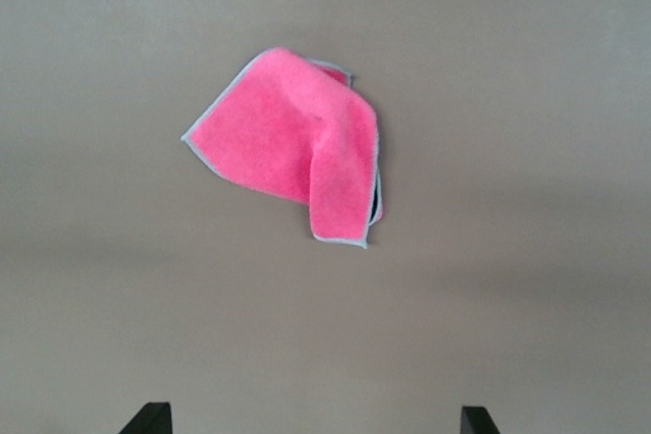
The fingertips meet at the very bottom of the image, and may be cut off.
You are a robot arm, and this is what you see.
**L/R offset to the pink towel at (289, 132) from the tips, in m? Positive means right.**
-0.054

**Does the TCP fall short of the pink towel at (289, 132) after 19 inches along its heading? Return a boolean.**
false

